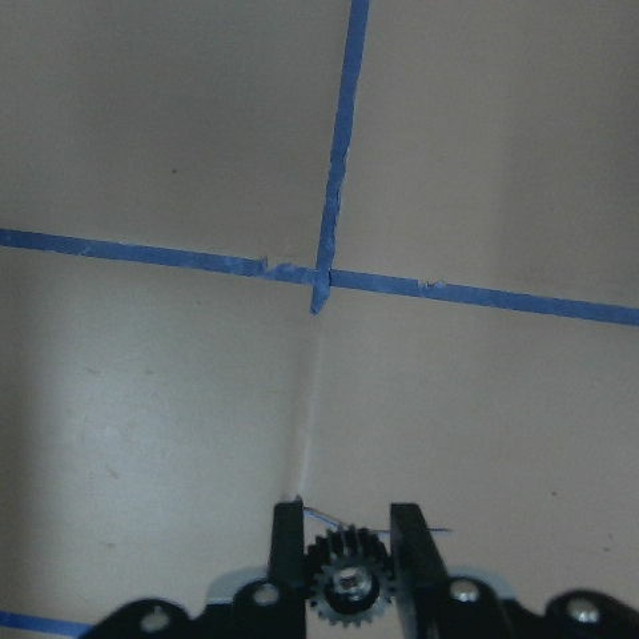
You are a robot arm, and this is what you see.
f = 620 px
* **alignment offset from the gripper's centerline to the bearing gear near (342,583):** left: 0.2 cm; down: 0.6 cm
